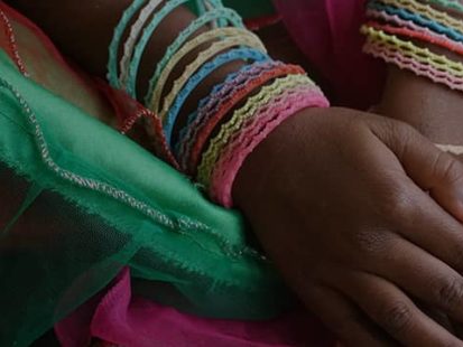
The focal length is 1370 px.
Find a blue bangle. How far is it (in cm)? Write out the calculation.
Position in the image: (218, 90)
Endpoints: (174, 146), (270, 59)
Size in pixels = sqrt((270 - 174)^2 + (146 - 59)^2) = 130 px
Real size ≈ 5.4 cm
Distance from the camera = focal length * real size / size in pixels = 1370 * 5.4 / 130 = 56.9 cm
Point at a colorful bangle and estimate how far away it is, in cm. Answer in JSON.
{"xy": [447, 46], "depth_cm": 58.1}
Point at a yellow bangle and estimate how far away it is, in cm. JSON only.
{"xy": [433, 58], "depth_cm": 58.2}
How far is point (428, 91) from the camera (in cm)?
58.4
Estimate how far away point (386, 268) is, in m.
0.530
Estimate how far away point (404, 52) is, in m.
0.585
